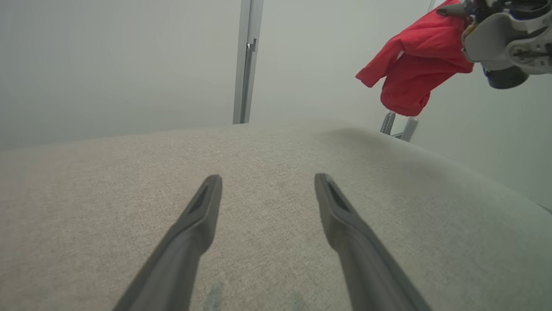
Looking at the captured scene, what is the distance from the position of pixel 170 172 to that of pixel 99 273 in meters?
0.115

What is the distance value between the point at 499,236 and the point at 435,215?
7.1 cm

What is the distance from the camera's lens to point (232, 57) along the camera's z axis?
66.9 centimetres

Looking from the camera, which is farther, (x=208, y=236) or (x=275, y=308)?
(x=275, y=308)

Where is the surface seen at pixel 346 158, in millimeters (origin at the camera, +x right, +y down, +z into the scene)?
(98, 4, 329)

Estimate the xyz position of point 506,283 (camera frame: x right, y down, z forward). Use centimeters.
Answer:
(19.0, 10.5, 18.3)

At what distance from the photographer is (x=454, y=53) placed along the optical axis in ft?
1.047

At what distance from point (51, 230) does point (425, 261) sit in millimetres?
272

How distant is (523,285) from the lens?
0.610ft

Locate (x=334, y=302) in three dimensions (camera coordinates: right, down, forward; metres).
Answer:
(0.035, 0.089, 0.138)

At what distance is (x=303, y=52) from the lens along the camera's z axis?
812 millimetres

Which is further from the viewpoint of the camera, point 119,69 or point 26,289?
point 119,69

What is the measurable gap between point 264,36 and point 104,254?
703mm

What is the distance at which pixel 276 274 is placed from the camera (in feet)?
0.480

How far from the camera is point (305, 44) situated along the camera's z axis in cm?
80.3

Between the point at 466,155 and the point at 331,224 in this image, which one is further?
the point at 466,155

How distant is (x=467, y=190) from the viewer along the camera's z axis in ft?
1.025

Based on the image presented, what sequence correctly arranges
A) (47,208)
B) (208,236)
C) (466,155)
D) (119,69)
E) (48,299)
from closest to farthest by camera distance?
(208,236) → (48,299) → (47,208) → (119,69) → (466,155)

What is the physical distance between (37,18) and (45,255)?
506 mm

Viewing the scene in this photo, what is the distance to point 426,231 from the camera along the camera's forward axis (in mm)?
215

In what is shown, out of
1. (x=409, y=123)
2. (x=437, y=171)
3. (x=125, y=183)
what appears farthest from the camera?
(x=409, y=123)

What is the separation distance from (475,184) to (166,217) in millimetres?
410

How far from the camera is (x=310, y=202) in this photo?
22.0 cm
